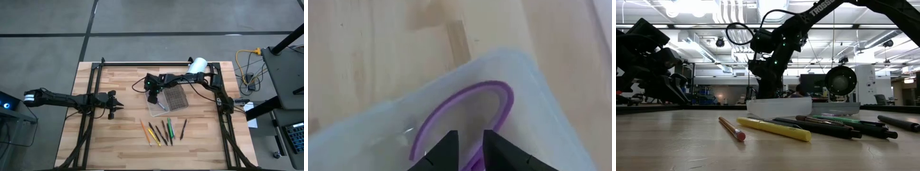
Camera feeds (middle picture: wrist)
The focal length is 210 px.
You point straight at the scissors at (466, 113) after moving 3 millimetres left and 4 millimetres up.
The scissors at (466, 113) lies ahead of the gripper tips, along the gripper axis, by 30 millimetres.
